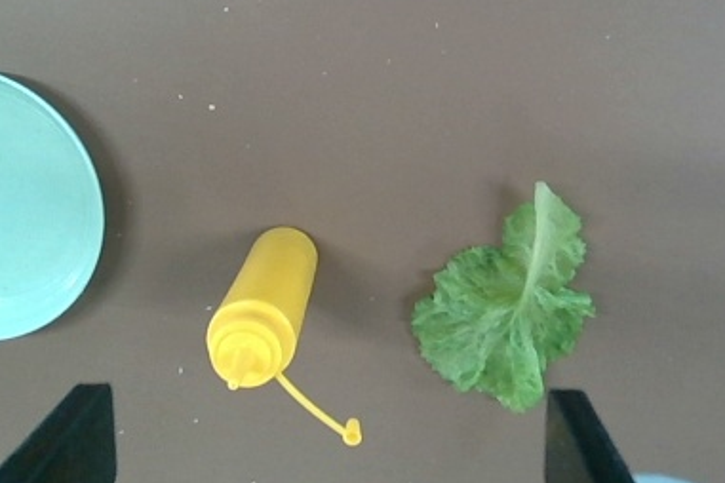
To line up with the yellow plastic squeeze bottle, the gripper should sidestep left.
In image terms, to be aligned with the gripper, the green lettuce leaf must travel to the left.
